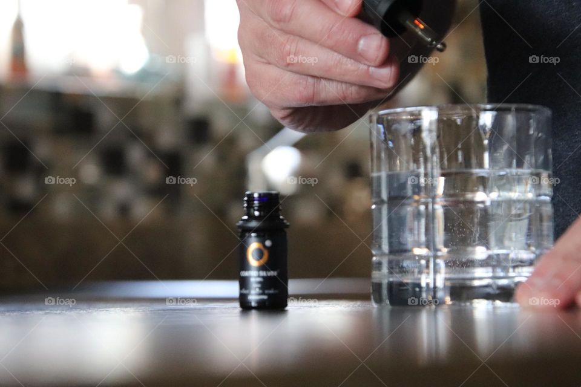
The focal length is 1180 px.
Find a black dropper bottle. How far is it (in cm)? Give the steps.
Position in the image: (263, 253)
Edge pixels: (262, 192), (263, 308)
Span in pixels = sqrt((263 - 262)**2 + (308 - 192)**2) = 116 px
Physical span ~ 5.7 cm
Depth = focal length * physical span / span in pixels = 1180 * 5.7 / 116 = 58.0 cm
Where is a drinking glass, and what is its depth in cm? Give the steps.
Position in the image: (458, 202)
Edge pixels: (416, 304), (500, 104)
Span in pixels = sqrt((500 - 416)**2 + (304 - 104)**2) = 217 px
Physical span ~ 10.4 cm
Depth = focal length * physical span / span in pixels = 1180 * 10.4 / 217 = 56.6 cm
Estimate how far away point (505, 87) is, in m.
0.69
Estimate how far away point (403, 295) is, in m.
0.56
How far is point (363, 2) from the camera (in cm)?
53.0
